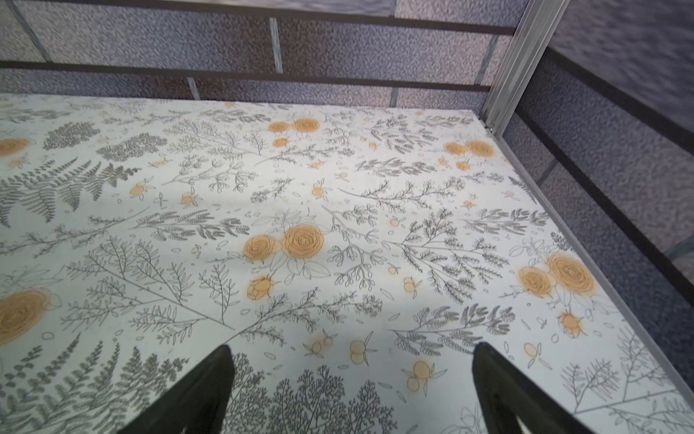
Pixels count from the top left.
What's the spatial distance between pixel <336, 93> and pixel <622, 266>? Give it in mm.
465 mm.
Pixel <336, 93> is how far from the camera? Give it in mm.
459 mm.
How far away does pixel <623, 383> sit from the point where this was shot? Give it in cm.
17.8 cm.
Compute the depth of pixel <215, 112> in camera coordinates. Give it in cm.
38.0 cm.
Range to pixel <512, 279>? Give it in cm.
22.7 cm.
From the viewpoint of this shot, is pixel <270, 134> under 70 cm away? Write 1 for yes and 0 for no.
1
